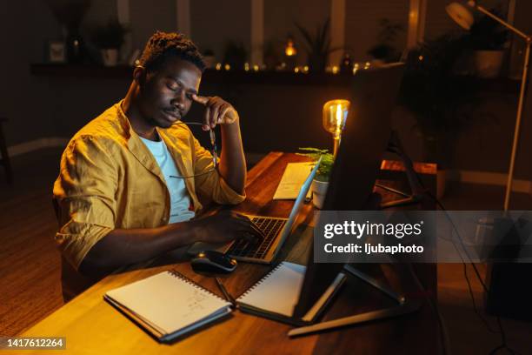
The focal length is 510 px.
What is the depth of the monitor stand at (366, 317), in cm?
99.8
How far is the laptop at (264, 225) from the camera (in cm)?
129.8
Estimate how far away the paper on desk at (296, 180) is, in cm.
189.6
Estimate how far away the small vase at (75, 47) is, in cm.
512.1
